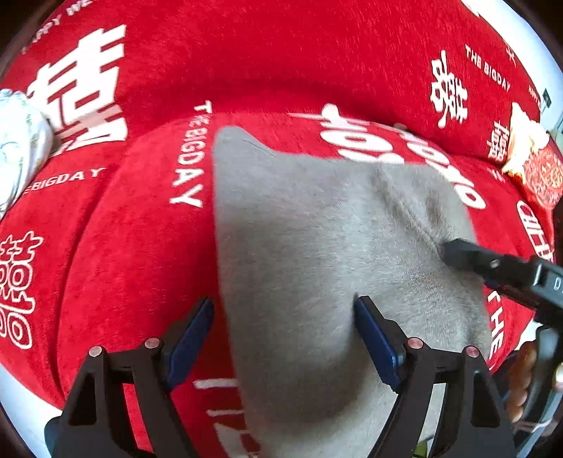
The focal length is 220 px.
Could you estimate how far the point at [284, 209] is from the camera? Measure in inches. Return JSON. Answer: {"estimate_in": 5.6}
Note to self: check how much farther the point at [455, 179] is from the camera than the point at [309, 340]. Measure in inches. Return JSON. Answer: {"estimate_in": 8.4}
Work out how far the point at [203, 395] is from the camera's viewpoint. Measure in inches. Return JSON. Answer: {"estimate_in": 4.8}
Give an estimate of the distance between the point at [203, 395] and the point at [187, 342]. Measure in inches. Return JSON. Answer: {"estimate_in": 3.3}
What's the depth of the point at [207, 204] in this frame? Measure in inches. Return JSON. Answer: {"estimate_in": 7.9}
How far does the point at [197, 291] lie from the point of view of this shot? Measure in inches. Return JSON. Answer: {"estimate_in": 6.0}
